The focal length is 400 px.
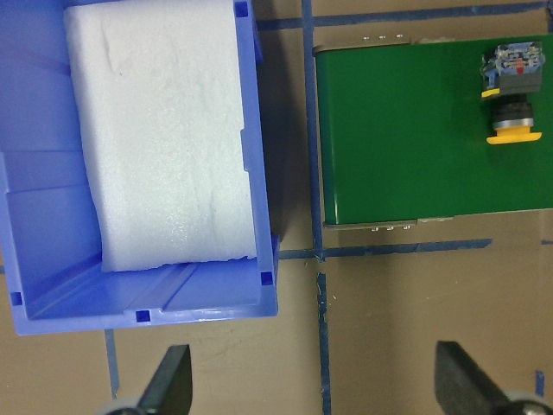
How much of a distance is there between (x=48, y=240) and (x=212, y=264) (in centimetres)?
14.5

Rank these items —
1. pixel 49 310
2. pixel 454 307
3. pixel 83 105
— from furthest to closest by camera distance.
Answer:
pixel 454 307
pixel 83 105
pixel 49 310

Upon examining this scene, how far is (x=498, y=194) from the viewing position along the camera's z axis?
0.349 meters

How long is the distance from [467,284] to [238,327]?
0.253 m

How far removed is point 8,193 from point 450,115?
0.357 metres

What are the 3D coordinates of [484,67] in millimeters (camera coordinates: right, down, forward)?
(171, -117, 335)

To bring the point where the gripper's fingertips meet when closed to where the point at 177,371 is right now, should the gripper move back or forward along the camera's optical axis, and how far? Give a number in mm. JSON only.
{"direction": "back", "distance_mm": 34}

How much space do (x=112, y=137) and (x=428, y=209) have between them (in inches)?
11.91

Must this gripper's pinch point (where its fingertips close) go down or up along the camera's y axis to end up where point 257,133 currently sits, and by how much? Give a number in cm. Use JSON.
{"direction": "up", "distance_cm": 11.1}

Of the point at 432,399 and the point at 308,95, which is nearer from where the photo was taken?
the point at 308,95

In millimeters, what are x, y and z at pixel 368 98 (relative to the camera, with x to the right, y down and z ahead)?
(75, -92, 340)

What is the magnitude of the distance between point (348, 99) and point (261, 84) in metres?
0.108

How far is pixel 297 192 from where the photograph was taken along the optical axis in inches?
16.62

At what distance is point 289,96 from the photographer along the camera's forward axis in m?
0.409

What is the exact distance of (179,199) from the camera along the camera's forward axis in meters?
0.393

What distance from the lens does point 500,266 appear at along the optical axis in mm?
429

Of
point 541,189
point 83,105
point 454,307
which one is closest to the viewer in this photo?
point 541,189

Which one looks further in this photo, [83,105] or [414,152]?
[83,105]

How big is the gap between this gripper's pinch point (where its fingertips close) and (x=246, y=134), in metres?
0.171

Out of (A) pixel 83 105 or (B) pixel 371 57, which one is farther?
(A) pixel 83 105

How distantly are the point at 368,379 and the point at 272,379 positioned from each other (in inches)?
4.25

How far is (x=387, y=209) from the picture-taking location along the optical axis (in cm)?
35.2

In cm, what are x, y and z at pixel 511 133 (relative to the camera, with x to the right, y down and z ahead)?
(19.4, -6.1, 33.4)

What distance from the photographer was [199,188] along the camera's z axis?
0.391 m

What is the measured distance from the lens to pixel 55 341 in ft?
1.480

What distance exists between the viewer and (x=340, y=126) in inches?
13.52

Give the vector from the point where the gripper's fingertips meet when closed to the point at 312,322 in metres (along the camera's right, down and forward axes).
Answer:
(0.024, 0.069, 0.281)
